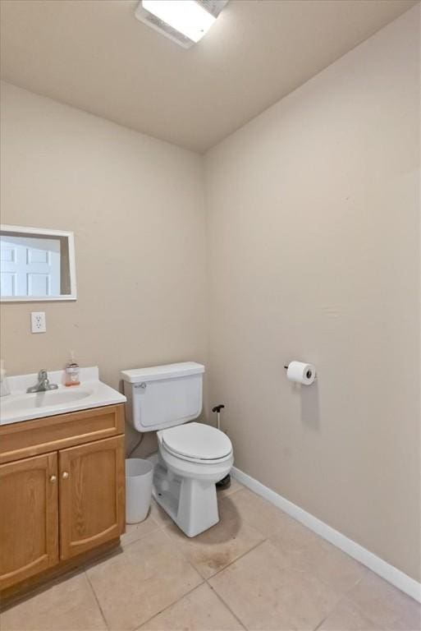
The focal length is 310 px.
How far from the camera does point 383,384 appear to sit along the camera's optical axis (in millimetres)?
1385

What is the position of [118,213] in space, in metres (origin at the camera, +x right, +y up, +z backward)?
(-0.60, 0.67, -2.02)

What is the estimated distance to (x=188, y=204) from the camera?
2342 mm

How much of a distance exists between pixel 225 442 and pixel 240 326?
766 millimetres

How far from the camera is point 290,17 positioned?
4.23 ft

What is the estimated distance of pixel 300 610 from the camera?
4.06 feet

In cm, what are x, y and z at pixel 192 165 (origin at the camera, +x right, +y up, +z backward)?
(-14, 115, -237)

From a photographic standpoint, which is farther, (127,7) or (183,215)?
(183,215)

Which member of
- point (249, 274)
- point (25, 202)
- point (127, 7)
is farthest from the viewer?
point (249, 274)

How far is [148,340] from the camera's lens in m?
2.15

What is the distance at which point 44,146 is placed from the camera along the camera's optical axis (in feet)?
5.75

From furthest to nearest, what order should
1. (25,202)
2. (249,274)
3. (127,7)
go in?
(249,274), (25,202), (127,7)

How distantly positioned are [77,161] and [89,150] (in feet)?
0.37

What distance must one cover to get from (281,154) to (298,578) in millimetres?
2163

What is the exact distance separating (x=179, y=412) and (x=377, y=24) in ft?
7.27

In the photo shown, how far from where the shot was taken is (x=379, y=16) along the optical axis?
128 centimetres

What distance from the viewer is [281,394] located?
185 cm

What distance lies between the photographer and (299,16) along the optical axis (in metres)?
1.28

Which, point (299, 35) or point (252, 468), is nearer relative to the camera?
point (299, 35)

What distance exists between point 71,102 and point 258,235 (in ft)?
4.42

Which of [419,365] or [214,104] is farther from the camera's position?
[214,104]

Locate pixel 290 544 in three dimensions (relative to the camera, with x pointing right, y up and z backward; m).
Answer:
(0.41, -1.18, -1.58)

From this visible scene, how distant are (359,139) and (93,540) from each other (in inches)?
88.4
